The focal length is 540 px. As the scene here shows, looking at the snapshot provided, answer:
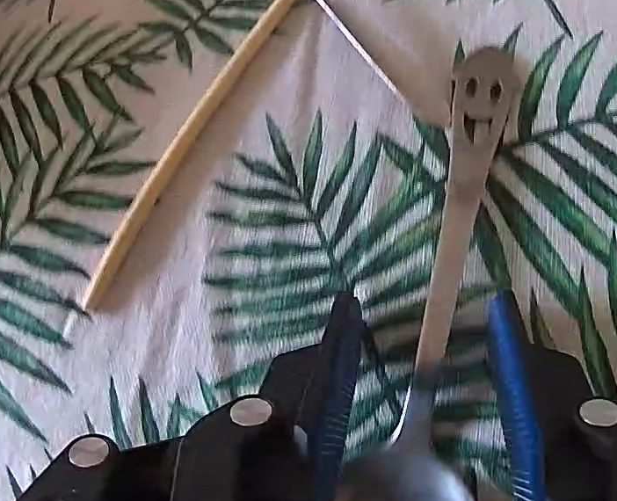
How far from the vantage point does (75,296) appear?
6.04 inches

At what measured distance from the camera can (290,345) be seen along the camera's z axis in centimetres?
13.5

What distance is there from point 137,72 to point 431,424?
0.145 metres

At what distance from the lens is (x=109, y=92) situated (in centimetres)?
17.5

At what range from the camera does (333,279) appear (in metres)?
0.137

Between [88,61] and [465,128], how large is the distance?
13.9cm

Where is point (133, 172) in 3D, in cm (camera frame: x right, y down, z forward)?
(-5.5, -2.2, 16.2)

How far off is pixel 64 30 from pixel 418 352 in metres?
0.182

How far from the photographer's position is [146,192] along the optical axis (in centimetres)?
15.4

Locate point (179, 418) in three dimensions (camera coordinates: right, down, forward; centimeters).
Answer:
(-3.5, 4.4, 13.5)

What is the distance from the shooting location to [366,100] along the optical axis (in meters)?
0.151

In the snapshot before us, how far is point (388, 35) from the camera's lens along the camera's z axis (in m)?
0.157

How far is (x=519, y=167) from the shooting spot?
0.135 m

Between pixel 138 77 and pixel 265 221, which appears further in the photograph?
pixel 138 77

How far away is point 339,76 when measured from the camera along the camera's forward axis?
156mm

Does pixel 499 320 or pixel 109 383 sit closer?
pixel 499 320

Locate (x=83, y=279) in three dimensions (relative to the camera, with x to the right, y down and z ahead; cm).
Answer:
(-6.8, 1.0, 15.4)

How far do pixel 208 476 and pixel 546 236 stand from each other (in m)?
0.099

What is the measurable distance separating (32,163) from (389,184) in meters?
0.126

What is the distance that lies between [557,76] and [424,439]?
0.355 feet

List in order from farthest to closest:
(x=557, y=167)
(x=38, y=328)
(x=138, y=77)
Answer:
1. (x=138, y=77)
2. (x=38, y=328)
3. (x=557, y=167)

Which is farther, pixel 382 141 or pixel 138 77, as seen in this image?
pixel 138 77

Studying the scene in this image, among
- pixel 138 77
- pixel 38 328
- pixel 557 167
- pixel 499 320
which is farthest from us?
pixel 138 77
